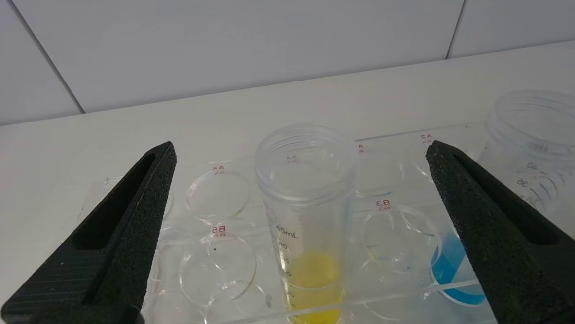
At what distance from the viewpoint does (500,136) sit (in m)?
0.218

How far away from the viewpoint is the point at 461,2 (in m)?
0.310

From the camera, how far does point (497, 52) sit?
355 mm

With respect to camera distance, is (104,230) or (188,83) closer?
(104,230)

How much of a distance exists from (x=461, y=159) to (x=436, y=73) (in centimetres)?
26.7

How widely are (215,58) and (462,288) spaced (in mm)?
275

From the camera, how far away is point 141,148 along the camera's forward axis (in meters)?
0.287

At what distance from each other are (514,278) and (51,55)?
1.195 feet

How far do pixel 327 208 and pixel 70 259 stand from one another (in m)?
0.063

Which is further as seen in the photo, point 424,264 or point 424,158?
point 424,158

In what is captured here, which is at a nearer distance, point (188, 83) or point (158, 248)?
point (158, 248)

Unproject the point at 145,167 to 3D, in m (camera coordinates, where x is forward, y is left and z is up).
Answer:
(0.098, 0.045, -0.002)

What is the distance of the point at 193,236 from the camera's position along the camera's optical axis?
221 mm

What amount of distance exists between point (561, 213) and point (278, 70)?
260 millimetres

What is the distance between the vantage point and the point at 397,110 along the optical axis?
0.300m

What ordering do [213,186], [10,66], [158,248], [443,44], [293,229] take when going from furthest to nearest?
[443,44] → [10,66] → [213,186] → [158,248] → [293,229]

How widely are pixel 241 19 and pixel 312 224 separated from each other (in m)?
0.250

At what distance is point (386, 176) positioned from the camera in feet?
0.808

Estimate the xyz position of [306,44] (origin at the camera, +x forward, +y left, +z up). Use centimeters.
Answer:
(31.6, -1.9, 11.7)

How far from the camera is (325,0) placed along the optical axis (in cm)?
28.9

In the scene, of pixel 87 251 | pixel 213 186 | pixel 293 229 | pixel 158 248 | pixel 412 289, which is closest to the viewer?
pixel 87 251

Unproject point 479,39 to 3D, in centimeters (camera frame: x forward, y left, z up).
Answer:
(34.3, -20.5, 13.1)

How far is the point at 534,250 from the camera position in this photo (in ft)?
0.232
